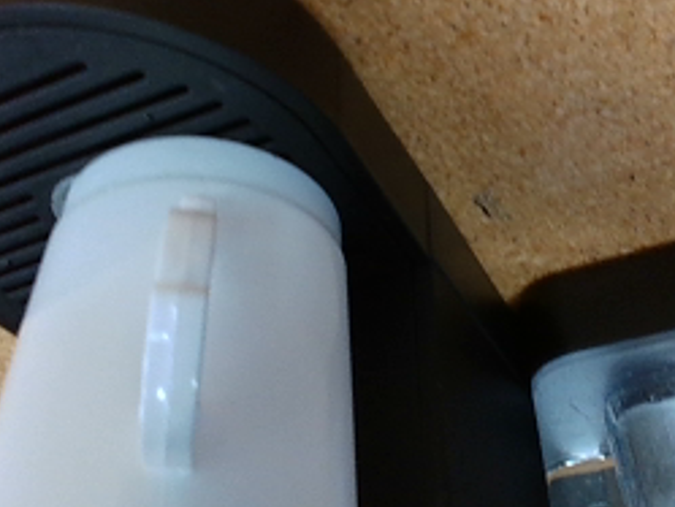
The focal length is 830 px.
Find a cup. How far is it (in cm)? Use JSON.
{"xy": [174, 408], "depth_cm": 11.7}
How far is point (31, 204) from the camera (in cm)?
19.2
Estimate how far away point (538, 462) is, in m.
0.25
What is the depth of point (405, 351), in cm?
20.1
